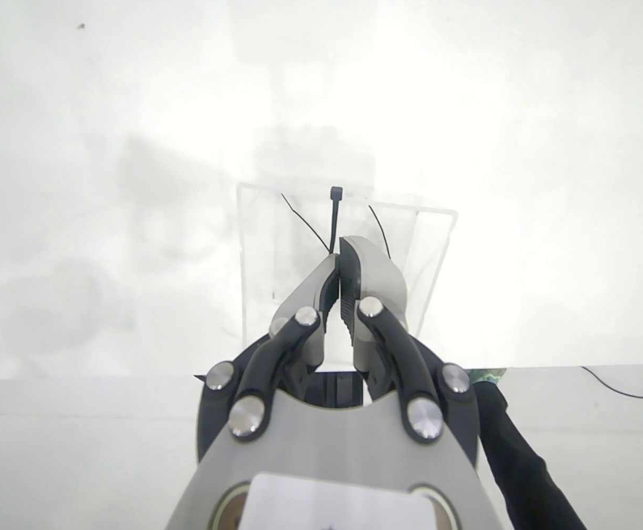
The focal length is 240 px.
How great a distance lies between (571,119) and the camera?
107mm

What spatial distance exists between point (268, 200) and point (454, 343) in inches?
6.79

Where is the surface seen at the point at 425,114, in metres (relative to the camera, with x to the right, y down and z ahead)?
(0.055, -0.080, 0.114)

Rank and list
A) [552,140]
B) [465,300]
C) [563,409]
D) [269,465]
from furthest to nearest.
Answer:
[563,409]
[465,300]
[552,140]
[269,465]

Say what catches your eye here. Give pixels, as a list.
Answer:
- black zip tie (334,212)
- clear tray (436,265)

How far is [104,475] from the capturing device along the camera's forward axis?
5.746 ft

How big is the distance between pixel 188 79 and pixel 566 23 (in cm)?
18.4

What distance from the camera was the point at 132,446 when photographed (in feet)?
5.139

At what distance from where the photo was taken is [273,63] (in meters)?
0.113

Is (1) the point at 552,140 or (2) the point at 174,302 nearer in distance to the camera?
(1) the point at 552,140

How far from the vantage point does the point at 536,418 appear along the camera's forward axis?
1.168 meters

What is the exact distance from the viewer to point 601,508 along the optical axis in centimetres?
146.2

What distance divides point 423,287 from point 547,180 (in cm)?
9.4

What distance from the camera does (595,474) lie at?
4.332ft

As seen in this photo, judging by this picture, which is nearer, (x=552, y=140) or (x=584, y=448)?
(x=552, y=140)

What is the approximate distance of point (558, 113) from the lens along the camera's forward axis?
0.107 m

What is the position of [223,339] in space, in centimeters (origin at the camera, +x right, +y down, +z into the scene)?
(-7.8, 6.0, 20.2)

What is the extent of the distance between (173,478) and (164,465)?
135 millimetres
